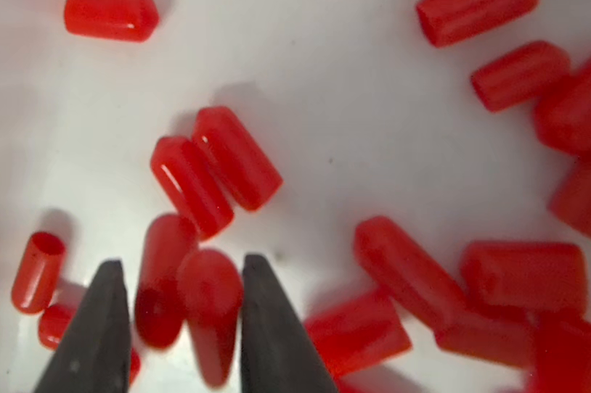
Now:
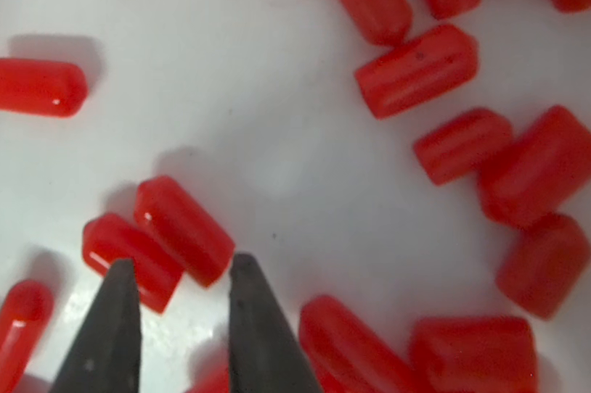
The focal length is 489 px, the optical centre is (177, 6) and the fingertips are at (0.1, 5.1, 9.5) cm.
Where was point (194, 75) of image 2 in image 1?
[259, 7]
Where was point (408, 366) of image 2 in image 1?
[458, 282]
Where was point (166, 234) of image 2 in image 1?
[221, 162]
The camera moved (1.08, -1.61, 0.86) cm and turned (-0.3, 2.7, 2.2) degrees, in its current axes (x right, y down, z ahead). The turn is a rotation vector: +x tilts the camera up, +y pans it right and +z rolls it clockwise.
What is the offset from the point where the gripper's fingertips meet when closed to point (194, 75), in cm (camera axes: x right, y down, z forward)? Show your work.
Match in image 1: (259, 7)
Lens distortion: small
Without the rotation = (259, 7) rotated by (0.3, -2.7, -2.2) degrees = (235, 2)
Disparity in y = 2 - 75 = -73 px
Pixels from centre = 2 - 6 = -4 px
Depth = (focal length * move down - pixels from centre * move ahead) / disparity = (489 * (-1.61) - (-4) * 0.86) / (-73) = (-787.29 - (-3.44)) / (-73) = -783.85 / (-73) = 10.7 cm
Right of the camera = (x - centre x) * depth / focal length = (194 - 177) * 10.7 / 489 = 0.4 cm
Down from the camera = (y - centre y) * depth / focal length = (75 - 6) * 10.7 / 489 = 1.5 cm
From the fingertips = (right, down, depth) - fingertips = (0.4, 1.5, 10.7) - (0.1, 5.1, 9.5) = (0.3, -3.6, 1.2) cm
If I closed now, would that point be between the fingertips? no
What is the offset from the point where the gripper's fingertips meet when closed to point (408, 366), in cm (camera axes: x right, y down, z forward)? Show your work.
Match in image 1: (458, 282)
Lens distortion: small
Without the rotation = (458, 282) rotated by (0.3, -2.7, -2.2) degrees = (437, 261)
Disparity in y = 261 - 366 = -105 px
Pixels from centre = 261 - 6 = 255 px
Depth = (focal length * move down - pixels from centre * move ahead) / disparity = (489 * (-1.61) - 255 * 0.86) / (-105) = (-787.29 - 219.3) / (-105) = -1006.59 / (-105) = 9.6 cm
Right of the camera ≈ 4.6 cm
Down from the camera ≈ 6.6 cm
From the fingertips = (right, down, depth) - fingertips = (4.6, 6.6, 9.6) - (0.1, 5.1, 9.5) = (4.5, 1.5, 0.1) cm
If I closed now, would that point be between the fingertips? maybe
